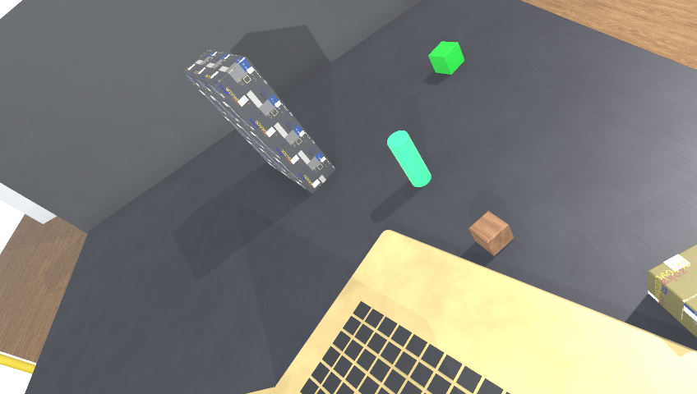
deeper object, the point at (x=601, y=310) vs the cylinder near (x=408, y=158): the cylinder near (x=408, y=158)
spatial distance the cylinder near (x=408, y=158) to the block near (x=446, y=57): 9 in
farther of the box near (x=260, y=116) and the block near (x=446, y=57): the block
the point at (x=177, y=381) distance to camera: 20 in
